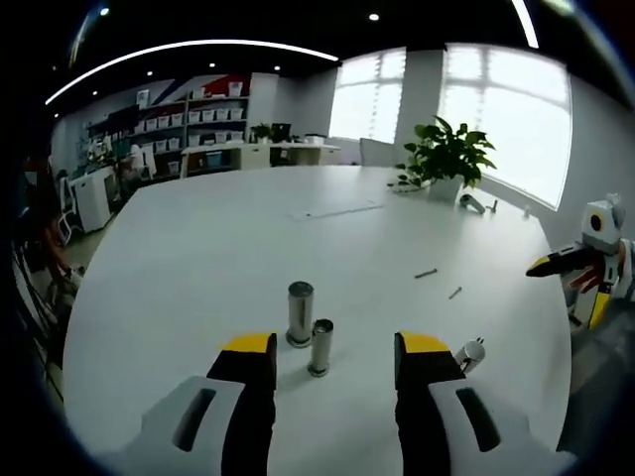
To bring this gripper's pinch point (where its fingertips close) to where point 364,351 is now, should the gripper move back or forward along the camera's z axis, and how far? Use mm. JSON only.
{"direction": "forward", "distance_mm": 66}

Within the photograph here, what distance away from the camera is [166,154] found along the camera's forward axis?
131.97 inches

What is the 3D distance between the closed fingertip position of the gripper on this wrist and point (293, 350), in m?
0.081

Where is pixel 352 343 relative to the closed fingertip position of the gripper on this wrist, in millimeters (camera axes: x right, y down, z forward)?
(16, 40, 74)

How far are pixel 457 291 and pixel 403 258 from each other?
0.109 metres

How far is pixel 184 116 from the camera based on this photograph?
321.1 cm

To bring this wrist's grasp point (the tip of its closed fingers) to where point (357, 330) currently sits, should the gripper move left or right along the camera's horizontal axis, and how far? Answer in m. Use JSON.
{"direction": "right", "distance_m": 0.023}

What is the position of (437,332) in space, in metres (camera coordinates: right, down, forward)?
(0.120, 0.103, 0.205)

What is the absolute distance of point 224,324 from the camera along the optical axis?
0.184m

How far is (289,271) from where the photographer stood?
10.96 inches

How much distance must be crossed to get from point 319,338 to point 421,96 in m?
3.208

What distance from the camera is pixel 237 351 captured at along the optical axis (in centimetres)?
8.0

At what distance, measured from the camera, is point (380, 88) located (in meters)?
2.824

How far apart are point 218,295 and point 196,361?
0.092 m

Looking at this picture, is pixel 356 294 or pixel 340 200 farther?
pixel 340 200

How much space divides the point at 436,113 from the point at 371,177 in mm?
2141

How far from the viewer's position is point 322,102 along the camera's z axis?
4059 millimetres

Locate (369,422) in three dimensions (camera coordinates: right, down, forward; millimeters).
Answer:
(29, 139, 117)

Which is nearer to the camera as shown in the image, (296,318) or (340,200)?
(296,318)

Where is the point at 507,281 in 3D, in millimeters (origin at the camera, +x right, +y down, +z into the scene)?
(351, 76, 310)

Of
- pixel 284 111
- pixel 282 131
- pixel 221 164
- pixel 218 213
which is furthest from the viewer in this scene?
pixel 284 111

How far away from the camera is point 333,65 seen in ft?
11.526

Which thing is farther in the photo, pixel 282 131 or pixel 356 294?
pixel 282 131

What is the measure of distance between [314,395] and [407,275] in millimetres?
220

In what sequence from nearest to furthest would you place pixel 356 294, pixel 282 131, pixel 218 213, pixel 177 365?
pixel 177 365 → pixel 356 294 → pixel 218 213 → pixel 282 131

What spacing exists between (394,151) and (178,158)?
4.698 metres

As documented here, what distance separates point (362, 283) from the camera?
27.4 cm
